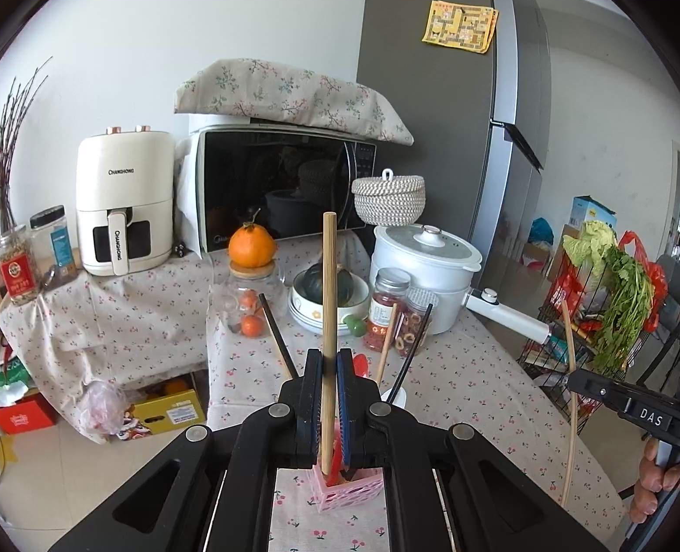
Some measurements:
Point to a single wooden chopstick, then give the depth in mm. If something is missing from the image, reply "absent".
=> column 328, row 300, 120 millimeters
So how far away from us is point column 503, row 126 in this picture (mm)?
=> approximately 539 millimeters
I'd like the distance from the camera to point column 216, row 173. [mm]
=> approximately 434 millimeters
